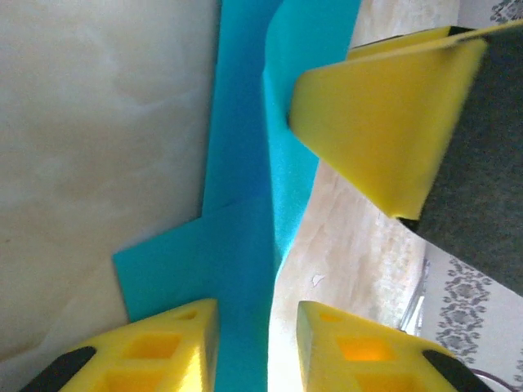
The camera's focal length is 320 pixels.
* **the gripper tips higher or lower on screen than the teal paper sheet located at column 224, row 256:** Lower.
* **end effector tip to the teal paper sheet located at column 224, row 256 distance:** 20 millimetres.
